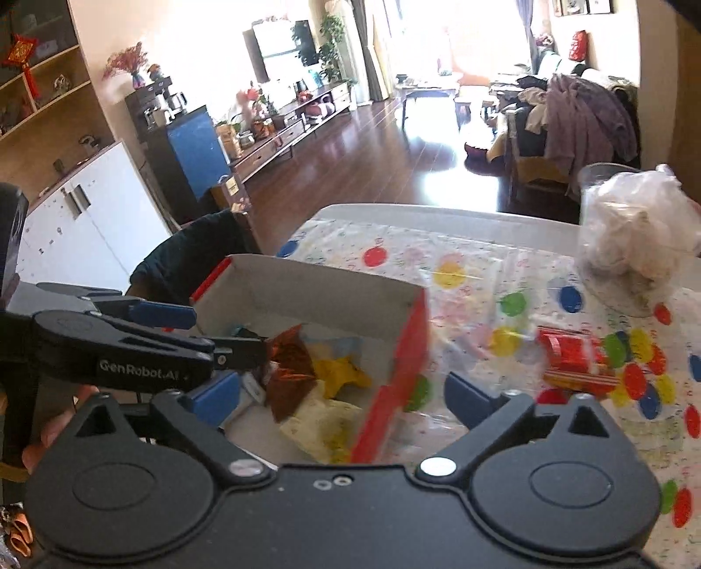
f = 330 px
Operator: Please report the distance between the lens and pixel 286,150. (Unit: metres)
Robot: 3.055 metres
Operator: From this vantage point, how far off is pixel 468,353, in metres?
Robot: 0.372 metres
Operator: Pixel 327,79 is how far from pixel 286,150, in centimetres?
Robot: 159.3 centimetres
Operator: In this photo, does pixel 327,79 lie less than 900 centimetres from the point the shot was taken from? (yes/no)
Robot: yes
